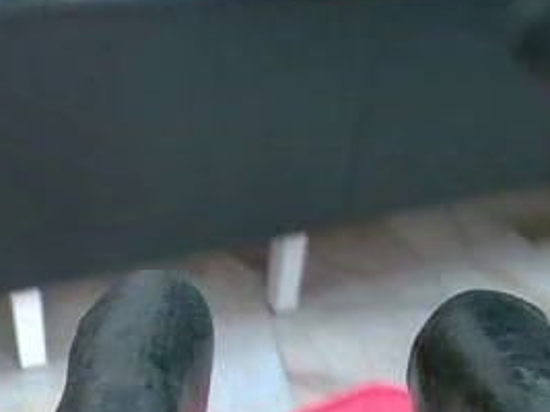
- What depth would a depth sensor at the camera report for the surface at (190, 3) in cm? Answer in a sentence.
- I'd say 90.6 centimeters.
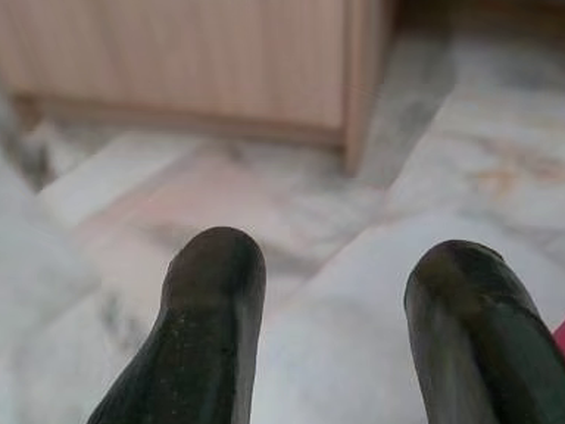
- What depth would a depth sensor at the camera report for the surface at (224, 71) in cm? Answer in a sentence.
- I'd say 84.9 centimeters.
